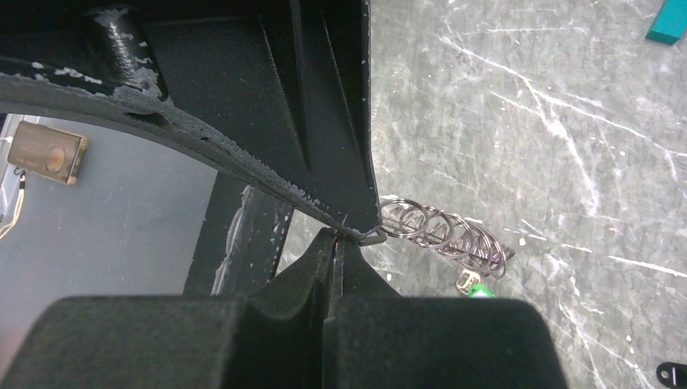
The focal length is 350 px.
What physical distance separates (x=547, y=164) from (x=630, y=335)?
0.175 metres

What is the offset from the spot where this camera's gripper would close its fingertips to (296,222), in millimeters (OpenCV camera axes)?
(-60, 18, 282)

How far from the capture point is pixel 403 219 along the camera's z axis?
39.4 cm

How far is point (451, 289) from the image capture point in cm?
37.0

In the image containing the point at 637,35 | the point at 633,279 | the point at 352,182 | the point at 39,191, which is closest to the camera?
the point at 352,182

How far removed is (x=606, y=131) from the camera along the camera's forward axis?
34.8 centimetres

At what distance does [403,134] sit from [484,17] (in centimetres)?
16.2

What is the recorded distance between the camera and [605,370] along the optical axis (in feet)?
1.057

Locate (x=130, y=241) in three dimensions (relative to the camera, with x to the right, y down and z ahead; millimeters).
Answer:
(-311, 70, 496)

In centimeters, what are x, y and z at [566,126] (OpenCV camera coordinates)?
(22.3, -6.8, 35.9)

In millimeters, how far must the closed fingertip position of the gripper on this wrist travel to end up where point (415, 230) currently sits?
254

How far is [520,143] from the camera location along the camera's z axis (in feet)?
1.214

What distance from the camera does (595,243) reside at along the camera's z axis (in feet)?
1.109

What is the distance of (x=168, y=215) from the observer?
1.584 feet

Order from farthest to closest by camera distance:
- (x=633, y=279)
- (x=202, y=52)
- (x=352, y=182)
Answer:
(x=633, y=279), (x=352, y=182), (x=202, y=52)

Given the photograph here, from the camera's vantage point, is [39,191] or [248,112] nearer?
[248,112]

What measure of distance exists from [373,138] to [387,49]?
11.2 cm

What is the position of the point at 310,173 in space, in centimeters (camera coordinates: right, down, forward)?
(-1.2, -0.6, 10.7)

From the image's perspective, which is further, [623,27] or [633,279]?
[623,27]

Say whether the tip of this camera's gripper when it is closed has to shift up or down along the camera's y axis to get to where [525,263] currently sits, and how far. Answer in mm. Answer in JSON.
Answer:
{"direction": "down", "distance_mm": 53}

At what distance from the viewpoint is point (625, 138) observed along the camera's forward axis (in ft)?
1.126

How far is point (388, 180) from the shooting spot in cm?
40.5

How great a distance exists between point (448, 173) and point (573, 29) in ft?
0.658

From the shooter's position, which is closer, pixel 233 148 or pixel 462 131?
pixel 233 148

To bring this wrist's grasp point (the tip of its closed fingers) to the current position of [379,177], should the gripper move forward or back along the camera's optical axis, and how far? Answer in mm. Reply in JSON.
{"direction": "forward", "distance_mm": 260}

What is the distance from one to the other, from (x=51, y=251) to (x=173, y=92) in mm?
636

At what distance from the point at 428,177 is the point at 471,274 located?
0.370 feet
